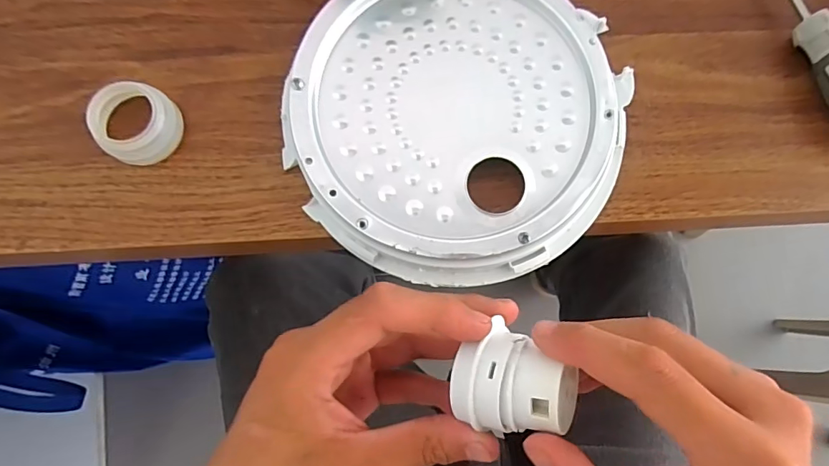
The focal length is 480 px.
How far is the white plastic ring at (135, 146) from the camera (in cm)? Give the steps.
Opposite edges: (85, 123), (184, 123)
Physical size ≈ 5.6 cm
Apparent size = 184 - 85 = 99 px
Distance = focal length × physical size / apparent size = 480 × 5.6 / 99 = 27.2 cm
